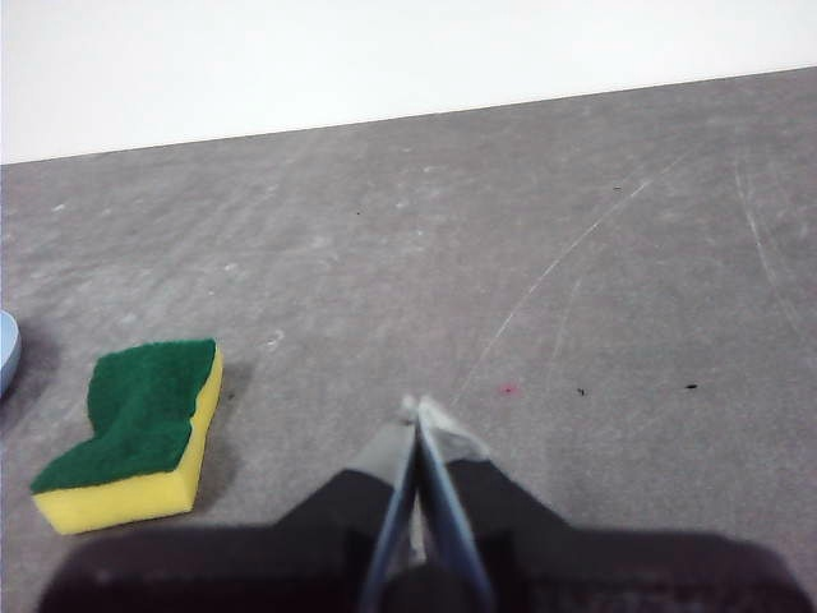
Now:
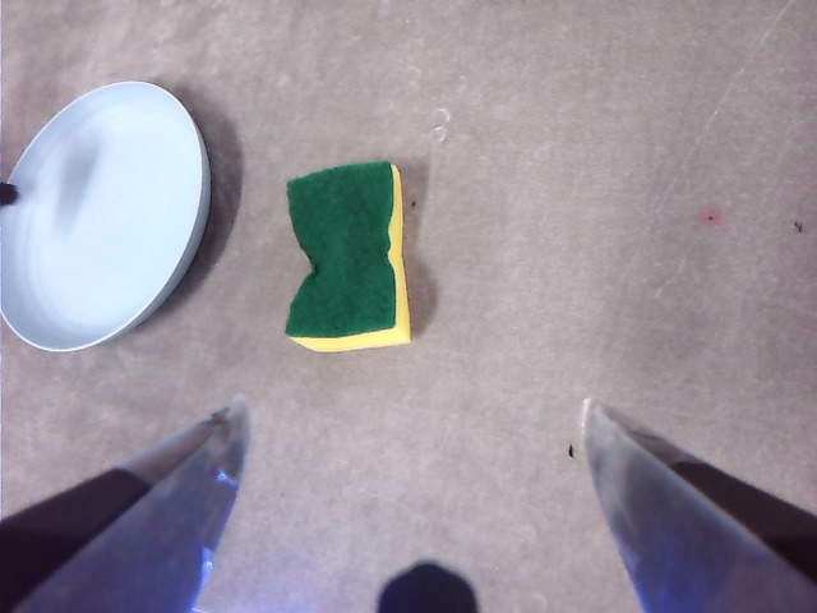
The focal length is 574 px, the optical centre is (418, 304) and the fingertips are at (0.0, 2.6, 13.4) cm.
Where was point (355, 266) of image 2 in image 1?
[147, 417]
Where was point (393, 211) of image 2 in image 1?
[207, 382]
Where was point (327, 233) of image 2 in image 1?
[125, 392]
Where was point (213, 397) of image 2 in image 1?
out of view
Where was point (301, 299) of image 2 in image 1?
[67, 455]
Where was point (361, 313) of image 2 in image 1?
[138, 454]
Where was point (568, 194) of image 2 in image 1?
[384, 381]
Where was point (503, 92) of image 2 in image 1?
[332, 320]
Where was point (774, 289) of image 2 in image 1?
[570, 437]
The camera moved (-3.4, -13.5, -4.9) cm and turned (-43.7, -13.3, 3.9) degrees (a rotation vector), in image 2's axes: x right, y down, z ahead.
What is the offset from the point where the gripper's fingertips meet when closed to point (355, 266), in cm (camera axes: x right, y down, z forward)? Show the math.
In image 1: (147, 417)
Lens distortion: small
Without the rotation = (147, 417) rotated by (43.7, 13.3, -3.9) degrees = (267, -37)
Disparity in y = -37 - 266 = -303 px
Pixels from centre = -37 - 304 = -341 px
Depth = (focal length * move down - pixels from centre * move ahead) / disparity = (574 * (-13.5) - (-341) * (-4.9)) / (-303) = (-7749 - 1670.9) / (-303) = -9419.9 / (-303) = 31.1 cm
Right of the camera = (x - centre x) * depth / focal length = (355 - 418) * 31.1 / 574 = -3.4 cm
Down from the camera = (y - centre y) * depth / focal length = (266 - 304) * 31.1 / 574 = -2.1 cm
Offset = (right, down, depth) - fingertips = (-3.4, -2.1, 31.1) - (0.0, 2.6, 13.4) = (-3.4, -4.7, 17.7) cm
Between the fingers? no
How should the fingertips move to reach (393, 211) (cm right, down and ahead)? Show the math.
In image 1: (207, 382)
Lens distortion: small
Without the rotation = (207, 382) rotated by (43.7, 13.3, -3.9) degrees = (317, -90)
Disparity in y = -90 - 211 = -301 px
Pixels from centre = -90 - 304 = -394 px
Depth = (focal length * move down - pixels from centre * move ahead) / disparity = (574 * (-13.5) - (-394) * (-4.9)) / (-301) = (-7749 - 1930.6) / (-301) = -9679.6 / (-301) = 32.2 cm
Right of the camera = (x - centre x) * depth / focal length = (393 - 418) * 32.2 / 574 = -1.4 cm
Down from the camera = (y - centre y) * depth / focal length = (211 - 304) * 32.2 / 574 = -5.2 cm
Offset = (right, down, depth) - fingertips = (-1.4, -5.2, 32.2) - (0.0, 2.6, 13.4) = (-1.4, -7.8, 18.8) cm
Between the fingers? no
